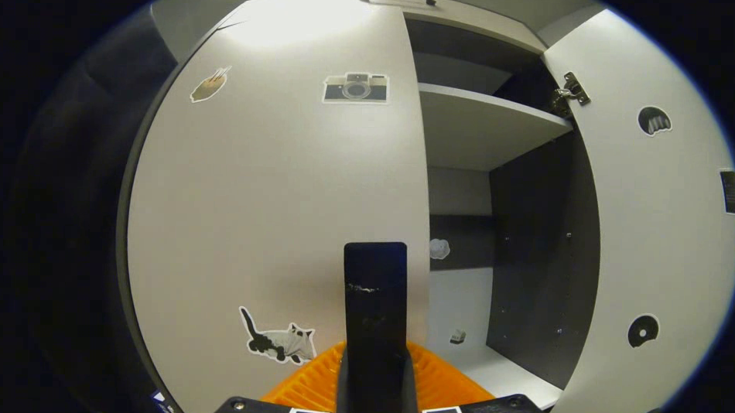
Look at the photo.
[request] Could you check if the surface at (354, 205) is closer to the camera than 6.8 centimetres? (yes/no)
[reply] no
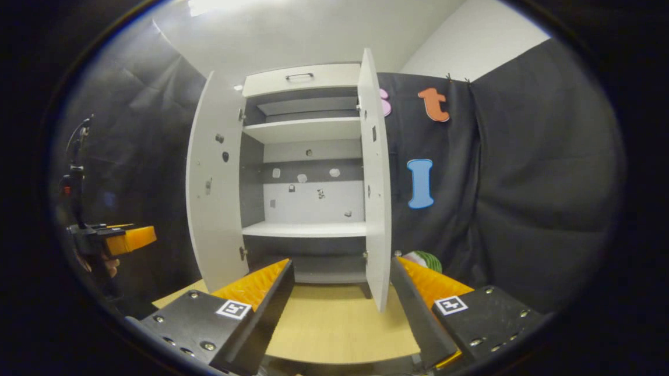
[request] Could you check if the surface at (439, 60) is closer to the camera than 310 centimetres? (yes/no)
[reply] yes
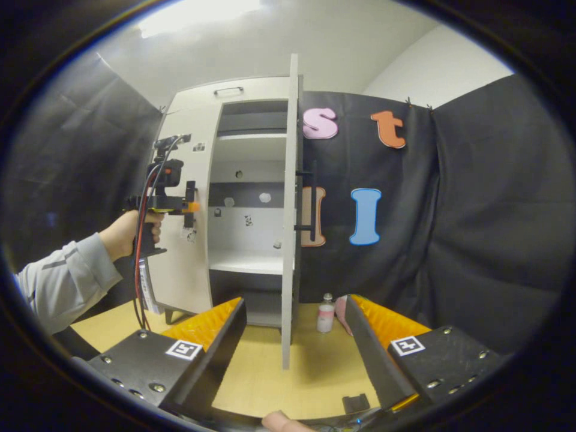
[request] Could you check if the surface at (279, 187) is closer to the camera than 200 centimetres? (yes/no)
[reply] yes
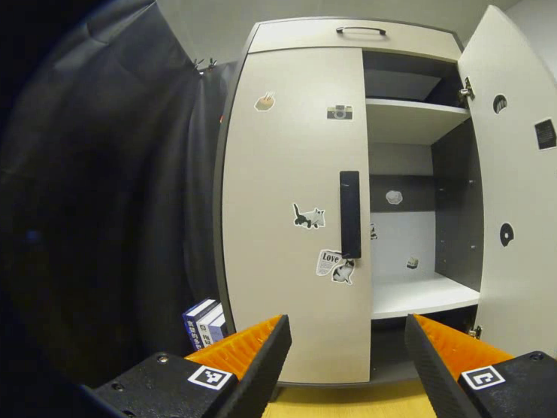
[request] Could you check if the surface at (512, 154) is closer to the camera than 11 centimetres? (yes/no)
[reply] no
